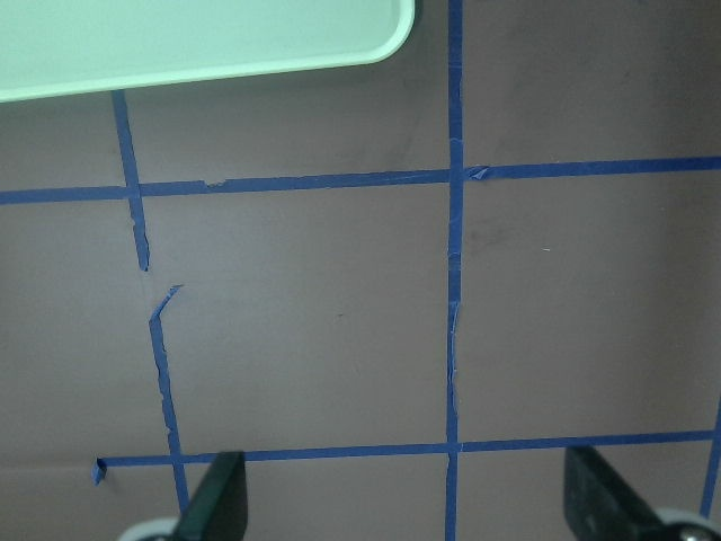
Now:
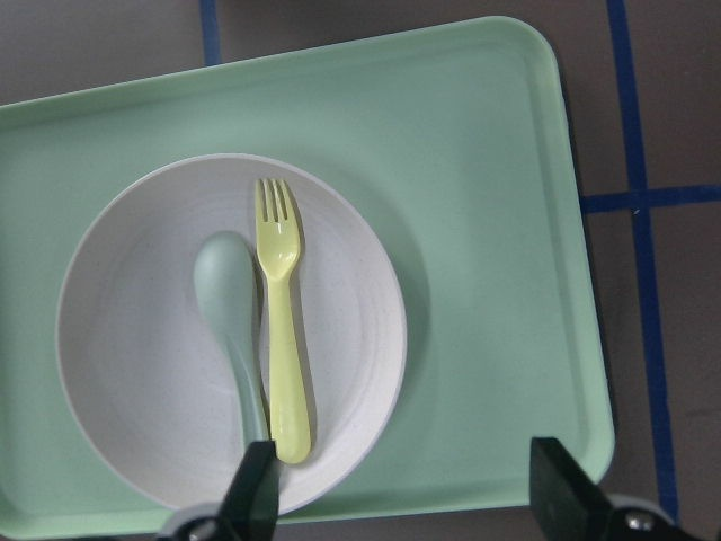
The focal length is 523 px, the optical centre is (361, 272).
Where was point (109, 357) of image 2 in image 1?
out of view
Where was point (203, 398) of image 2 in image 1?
out of view
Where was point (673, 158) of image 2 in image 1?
out of view
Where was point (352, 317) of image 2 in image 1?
out of view
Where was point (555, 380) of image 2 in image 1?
out of view
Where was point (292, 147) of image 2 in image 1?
out of view
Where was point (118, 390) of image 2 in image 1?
out of view
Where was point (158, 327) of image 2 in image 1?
out of view
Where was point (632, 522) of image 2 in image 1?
on the gripper
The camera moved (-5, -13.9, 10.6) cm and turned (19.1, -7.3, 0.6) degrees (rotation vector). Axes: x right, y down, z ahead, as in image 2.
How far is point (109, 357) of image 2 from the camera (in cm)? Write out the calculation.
Match in image 1: out of view, so can't triangulate
Depth ≈ 30.8 cm
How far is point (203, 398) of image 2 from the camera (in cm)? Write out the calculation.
Match in image 1: out of view, so can't triangulate
Depth ≈ 30.9 cm
